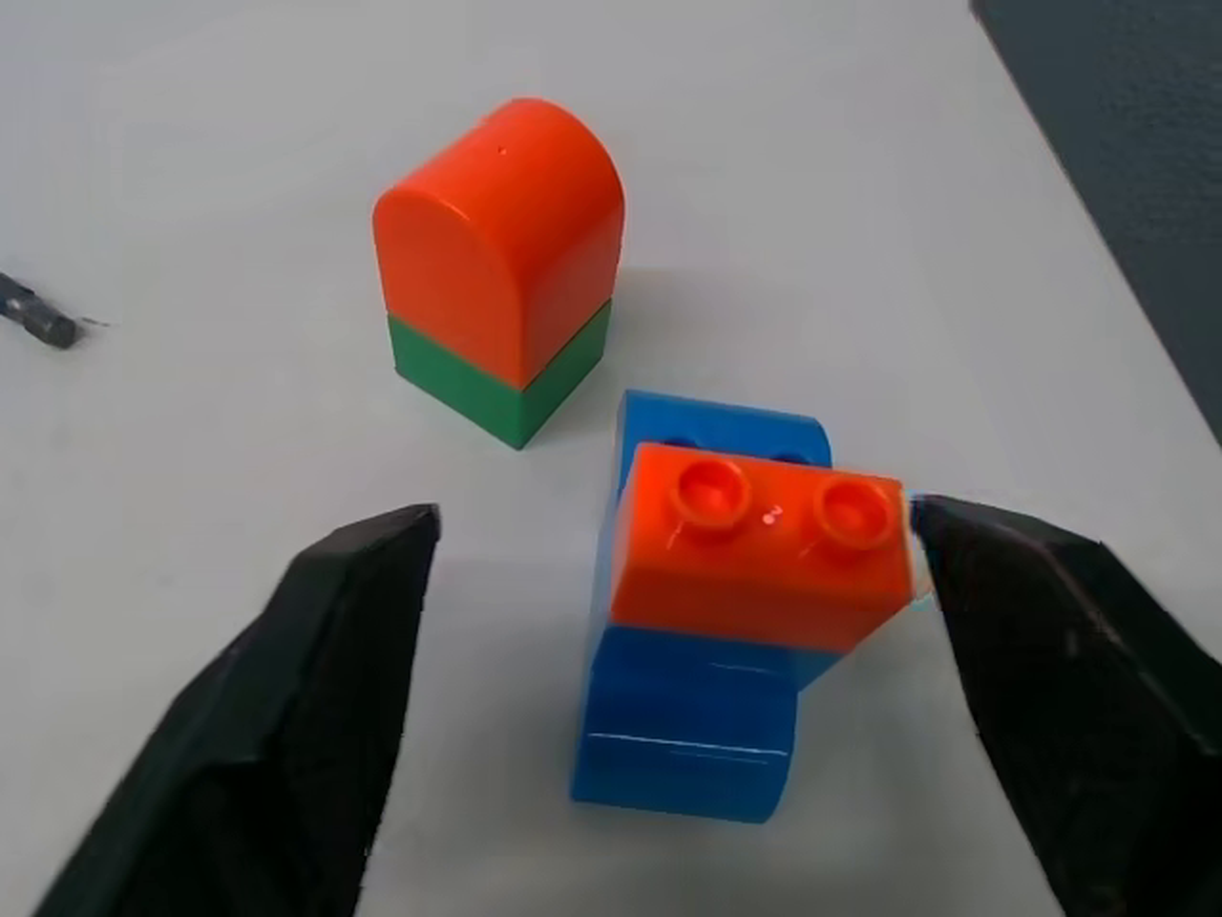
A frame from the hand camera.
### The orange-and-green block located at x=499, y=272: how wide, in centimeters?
It's about 6.1 cm across.

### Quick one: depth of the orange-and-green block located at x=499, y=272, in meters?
That's 0.118 m.

